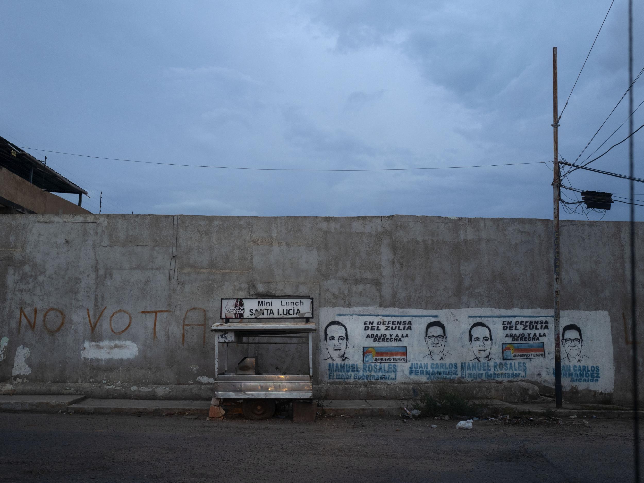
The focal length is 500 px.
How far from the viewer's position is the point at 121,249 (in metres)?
12.1

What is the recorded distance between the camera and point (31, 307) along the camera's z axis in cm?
1186

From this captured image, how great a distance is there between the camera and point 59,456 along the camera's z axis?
6.62 meters

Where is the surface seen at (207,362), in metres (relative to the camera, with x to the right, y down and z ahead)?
(-2.70, 2.85, 11.70)

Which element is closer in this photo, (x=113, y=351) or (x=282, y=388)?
(x=282, y=388)

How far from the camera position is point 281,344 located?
11914mm

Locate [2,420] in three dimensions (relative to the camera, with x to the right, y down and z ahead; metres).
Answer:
(-5.89, 3.30, 9.15)

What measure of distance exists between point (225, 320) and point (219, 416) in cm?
190

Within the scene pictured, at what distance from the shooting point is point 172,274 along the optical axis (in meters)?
12.0

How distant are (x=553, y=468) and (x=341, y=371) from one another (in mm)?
5909

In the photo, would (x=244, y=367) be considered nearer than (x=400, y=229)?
Yes

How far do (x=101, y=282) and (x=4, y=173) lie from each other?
6077 mm

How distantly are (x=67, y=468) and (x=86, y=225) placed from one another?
24.1 feet

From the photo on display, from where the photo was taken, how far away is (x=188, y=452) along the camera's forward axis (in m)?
7.05

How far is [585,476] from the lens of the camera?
6148 mm

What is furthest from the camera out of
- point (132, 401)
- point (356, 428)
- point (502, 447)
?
point (132, 401)

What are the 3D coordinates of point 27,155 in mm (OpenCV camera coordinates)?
(-11117, -3233, 18766)

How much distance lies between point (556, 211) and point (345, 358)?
6.01m

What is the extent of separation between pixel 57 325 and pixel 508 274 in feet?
36.3

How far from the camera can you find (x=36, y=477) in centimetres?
571

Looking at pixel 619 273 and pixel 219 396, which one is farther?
pixel 619 273

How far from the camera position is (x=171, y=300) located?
11930mm

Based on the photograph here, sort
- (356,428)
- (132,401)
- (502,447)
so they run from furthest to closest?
(132,401) → (356,428) → (502,447)
